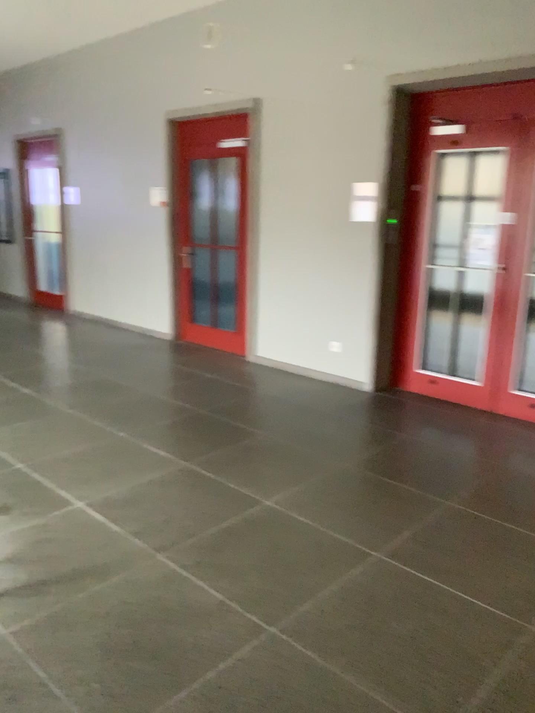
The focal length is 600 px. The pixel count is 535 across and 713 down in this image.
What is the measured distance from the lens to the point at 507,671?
1993mm

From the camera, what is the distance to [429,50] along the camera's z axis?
14.1 ft

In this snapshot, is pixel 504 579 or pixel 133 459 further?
pixel 133 459

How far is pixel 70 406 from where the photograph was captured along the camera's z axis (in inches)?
177

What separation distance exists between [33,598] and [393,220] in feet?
12.1

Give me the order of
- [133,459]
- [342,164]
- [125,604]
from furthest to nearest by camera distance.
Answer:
1. [342,164]
2. [133,459]
3. [125,604]

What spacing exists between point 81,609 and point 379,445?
2203mm

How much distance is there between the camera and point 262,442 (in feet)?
12.8

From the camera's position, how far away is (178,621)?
220 centimetres

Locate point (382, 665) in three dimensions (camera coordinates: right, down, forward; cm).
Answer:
(39, 107, 200)

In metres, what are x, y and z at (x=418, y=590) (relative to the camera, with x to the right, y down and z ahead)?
(0.61, 0.98, 2.41)

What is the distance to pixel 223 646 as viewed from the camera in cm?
208

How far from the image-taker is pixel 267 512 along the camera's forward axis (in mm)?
3008

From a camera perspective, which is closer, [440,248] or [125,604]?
[125,604]

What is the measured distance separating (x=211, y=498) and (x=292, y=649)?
3.84ft

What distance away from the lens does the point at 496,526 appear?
2.92 m

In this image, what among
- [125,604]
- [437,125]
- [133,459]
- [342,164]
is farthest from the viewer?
[342,164]

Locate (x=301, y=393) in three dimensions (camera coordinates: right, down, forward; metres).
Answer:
(0.29, 0.37, 4.95)

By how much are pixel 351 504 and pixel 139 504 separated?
110cm

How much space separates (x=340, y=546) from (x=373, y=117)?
11.1 feet

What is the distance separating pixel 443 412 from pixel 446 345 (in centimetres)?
61

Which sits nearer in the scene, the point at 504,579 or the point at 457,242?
the point at 504,579

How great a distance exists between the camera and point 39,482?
328 centimetres
